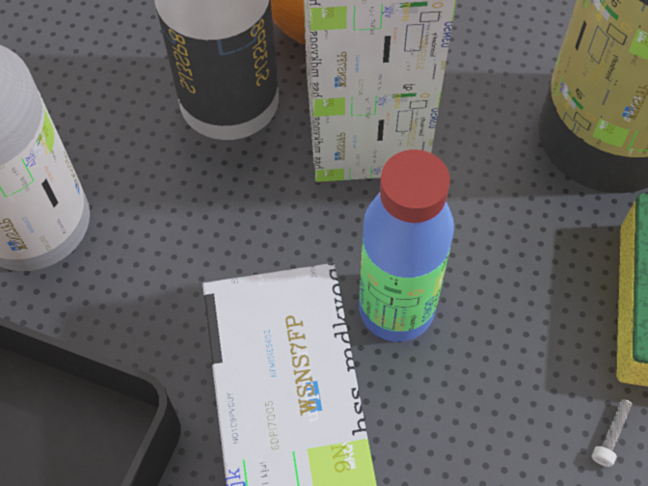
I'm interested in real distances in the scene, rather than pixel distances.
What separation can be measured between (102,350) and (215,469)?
0.092m

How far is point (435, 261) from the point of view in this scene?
17.75 inches

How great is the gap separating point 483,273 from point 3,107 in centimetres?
27.1

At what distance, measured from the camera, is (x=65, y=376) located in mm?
520

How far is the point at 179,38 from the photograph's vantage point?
0.514 metres

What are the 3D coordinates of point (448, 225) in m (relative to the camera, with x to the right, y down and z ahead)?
(0.058, -0.008, 0.445)

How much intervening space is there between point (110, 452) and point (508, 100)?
31.8 cm

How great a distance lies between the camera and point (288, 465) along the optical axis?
0.419 meters

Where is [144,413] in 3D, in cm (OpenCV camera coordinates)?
(-9.4, 8.9, 51.0)

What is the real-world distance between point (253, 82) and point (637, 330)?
251 millimetres

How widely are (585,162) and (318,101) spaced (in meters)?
0.165

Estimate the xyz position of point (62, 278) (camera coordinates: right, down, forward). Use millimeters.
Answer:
(-148, 20, 550)

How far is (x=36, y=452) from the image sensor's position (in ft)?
1.643

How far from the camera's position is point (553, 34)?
628 millimetres

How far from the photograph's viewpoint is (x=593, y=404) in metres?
0.512

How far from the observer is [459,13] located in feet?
2.089

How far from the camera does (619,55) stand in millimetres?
474
